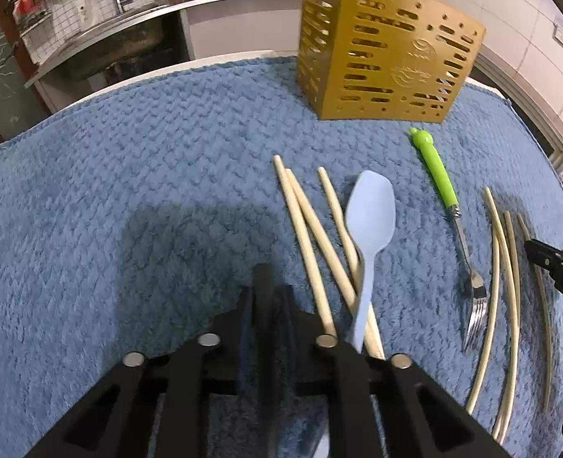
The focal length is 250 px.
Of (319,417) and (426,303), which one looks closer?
(319,417)

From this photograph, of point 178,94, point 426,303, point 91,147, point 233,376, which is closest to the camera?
point 233,376

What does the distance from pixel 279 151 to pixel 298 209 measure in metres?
0.05

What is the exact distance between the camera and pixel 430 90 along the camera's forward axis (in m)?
0.17

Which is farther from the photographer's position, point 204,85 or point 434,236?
point 204,85

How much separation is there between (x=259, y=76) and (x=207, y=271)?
0.662ft

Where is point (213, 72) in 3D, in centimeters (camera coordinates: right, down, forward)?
(-7.0, -17.0, 21.9)

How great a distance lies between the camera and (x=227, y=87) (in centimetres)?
20.5

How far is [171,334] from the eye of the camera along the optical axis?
111 mm

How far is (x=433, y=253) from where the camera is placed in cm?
13.9

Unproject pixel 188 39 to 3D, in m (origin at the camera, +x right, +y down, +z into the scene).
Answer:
(-0.330, -0.711, 0.661)

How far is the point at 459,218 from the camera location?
0.503 feet

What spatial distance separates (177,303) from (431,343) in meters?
0.15

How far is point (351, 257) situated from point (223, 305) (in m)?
0.07

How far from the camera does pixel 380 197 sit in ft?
0.47

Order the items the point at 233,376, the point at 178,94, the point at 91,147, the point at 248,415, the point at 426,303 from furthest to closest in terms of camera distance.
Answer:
the point at 178,94, the point at 91,147, the point at 426,303, the point at 248,415, the point at 233,376

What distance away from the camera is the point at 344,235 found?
13.8 cm

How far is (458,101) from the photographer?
0.804ft

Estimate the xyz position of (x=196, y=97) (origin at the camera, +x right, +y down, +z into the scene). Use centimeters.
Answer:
(-7.8, -12.5, 19.8)

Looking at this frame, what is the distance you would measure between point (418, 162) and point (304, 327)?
164mm

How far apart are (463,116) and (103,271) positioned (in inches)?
15.78

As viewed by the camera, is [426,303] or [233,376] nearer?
[233,376]

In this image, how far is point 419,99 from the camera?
6.97 inches
